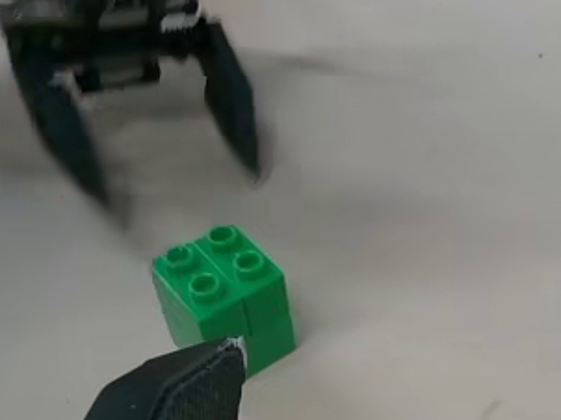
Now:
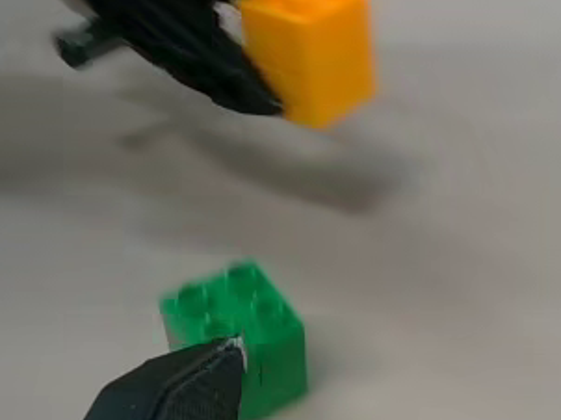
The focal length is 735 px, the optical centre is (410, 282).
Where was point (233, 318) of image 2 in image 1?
[218, 275]
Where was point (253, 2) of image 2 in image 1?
moved
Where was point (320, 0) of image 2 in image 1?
moved
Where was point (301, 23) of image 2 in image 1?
moved
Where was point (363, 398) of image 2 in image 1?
[344, 341]
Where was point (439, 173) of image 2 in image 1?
[406, 135]
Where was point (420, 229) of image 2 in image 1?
[391, 187]
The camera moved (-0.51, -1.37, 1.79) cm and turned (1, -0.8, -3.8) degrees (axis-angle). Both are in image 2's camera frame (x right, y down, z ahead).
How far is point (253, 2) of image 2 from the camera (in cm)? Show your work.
Same point in image 1: it moved, so can't triangulate
Depth: about 23.3 cm
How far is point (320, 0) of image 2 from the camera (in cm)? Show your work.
Same point in image 1: it moved, so can't triangulate
Depth: about 23.2 cm
